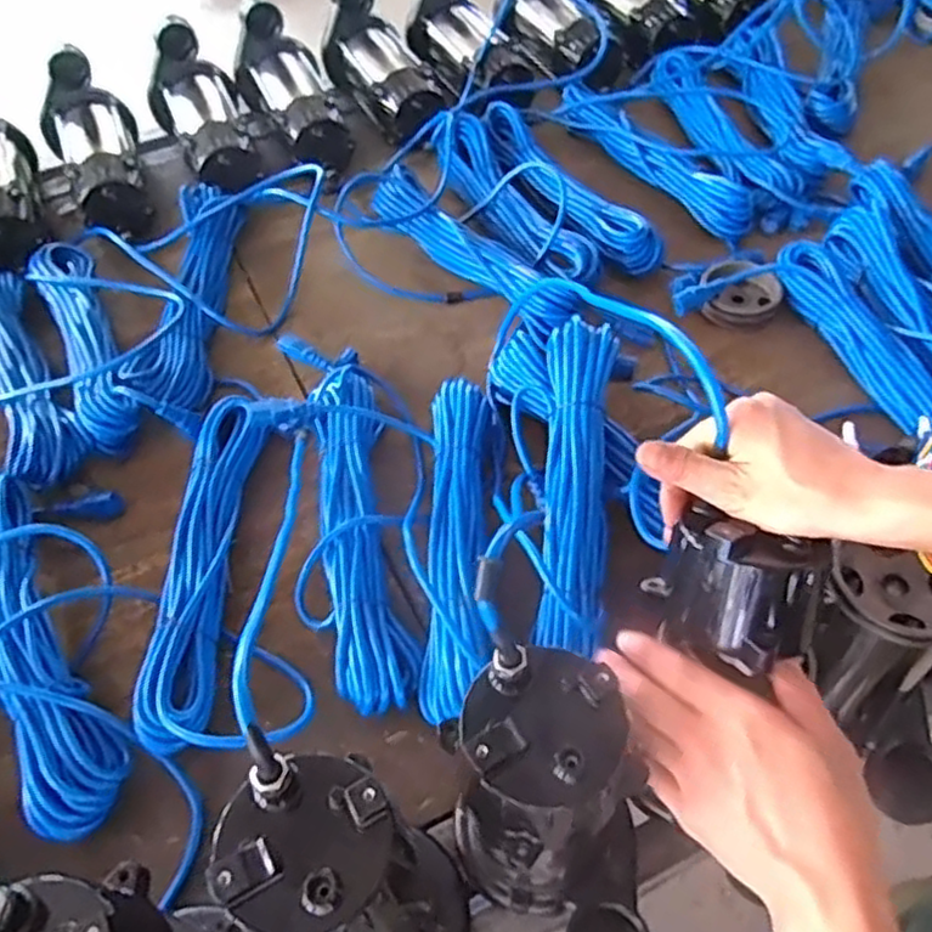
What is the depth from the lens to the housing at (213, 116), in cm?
107.0
